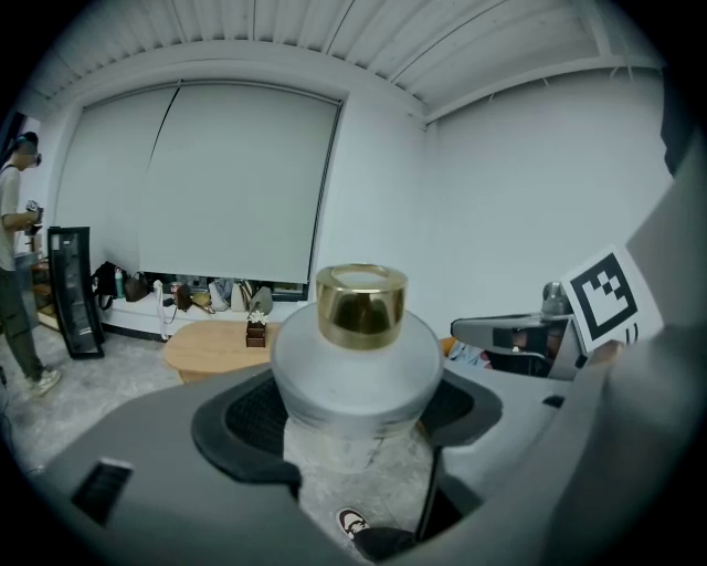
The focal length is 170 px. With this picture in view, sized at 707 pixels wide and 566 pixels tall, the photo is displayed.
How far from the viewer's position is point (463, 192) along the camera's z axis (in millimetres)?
1361

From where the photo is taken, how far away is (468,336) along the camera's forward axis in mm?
151

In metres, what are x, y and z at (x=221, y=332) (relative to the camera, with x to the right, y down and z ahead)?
(-0.813, 0.314, 0.850)

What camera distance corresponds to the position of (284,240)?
1.482m

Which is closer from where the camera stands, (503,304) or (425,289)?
(503,304)

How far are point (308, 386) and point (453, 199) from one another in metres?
1.953

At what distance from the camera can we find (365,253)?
164.0 cm

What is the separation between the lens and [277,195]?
134.9 cm

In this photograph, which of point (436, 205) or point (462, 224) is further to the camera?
point (436, 205)

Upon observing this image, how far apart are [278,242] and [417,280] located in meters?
1.516

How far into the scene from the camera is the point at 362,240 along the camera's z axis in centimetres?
159.8

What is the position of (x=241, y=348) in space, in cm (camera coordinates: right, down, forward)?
(-61.1, 36.9, 77.6)

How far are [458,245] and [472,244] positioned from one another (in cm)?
13.4

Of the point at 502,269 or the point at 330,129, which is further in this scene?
the point at 330,129

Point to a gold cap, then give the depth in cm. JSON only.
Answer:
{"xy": [361, 314], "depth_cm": 7.1}

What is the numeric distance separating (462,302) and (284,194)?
192.7 cm

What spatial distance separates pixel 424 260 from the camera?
1.765 metres

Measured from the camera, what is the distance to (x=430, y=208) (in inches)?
66.69
